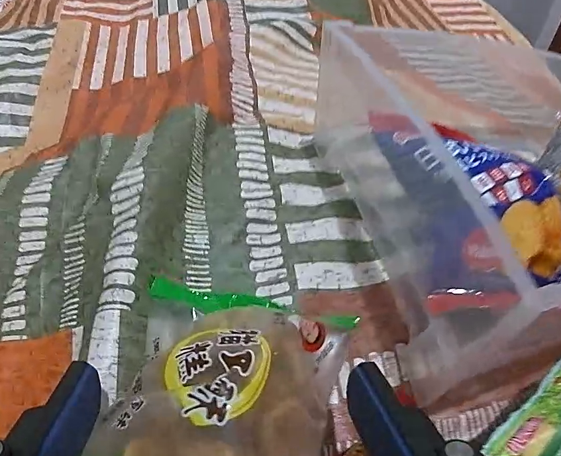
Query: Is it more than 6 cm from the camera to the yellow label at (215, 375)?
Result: Yes
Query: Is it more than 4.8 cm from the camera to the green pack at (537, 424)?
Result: Yes
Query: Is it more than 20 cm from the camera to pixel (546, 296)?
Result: No
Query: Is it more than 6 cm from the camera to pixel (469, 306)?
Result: Yes
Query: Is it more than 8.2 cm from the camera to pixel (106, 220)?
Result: Yes
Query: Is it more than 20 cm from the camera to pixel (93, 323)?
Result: No
